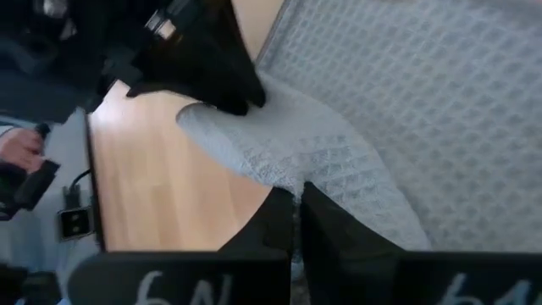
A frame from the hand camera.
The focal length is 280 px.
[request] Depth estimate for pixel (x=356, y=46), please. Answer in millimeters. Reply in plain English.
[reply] Maybe 154 mm.
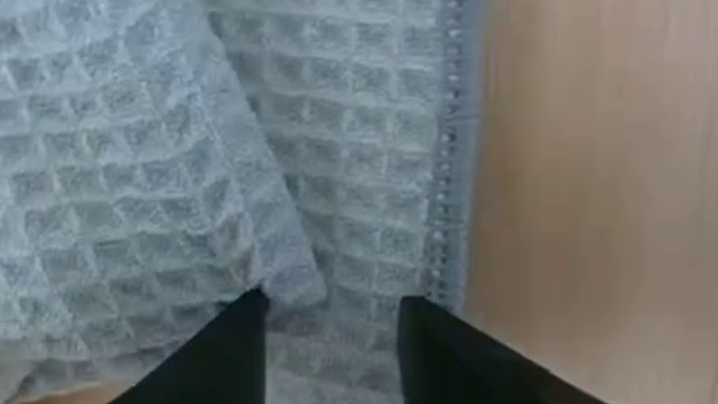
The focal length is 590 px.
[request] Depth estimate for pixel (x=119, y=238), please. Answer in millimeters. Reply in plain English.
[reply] Maybe 108 mm.
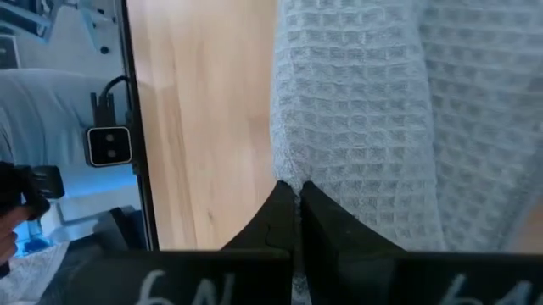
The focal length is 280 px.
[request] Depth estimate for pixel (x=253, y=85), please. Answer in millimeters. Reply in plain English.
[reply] Maybe 193 mm.
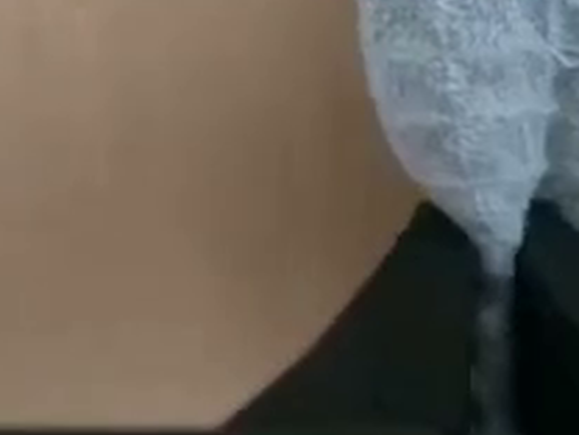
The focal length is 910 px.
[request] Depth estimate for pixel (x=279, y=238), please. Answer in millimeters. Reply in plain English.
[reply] Maybe 106 mm.
